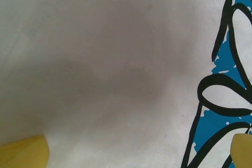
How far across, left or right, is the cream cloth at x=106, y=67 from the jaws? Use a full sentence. Compared with the fingertips, the cream cloth at x=106, y=67 sits off to the side by 2.1 cm to the left.
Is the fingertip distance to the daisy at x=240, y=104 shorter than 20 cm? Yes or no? Yes.
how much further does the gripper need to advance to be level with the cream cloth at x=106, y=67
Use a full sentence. Along where the gripper points, the separation between its tips and the cream cloth at x=106, y=67 is 3.7 cm.
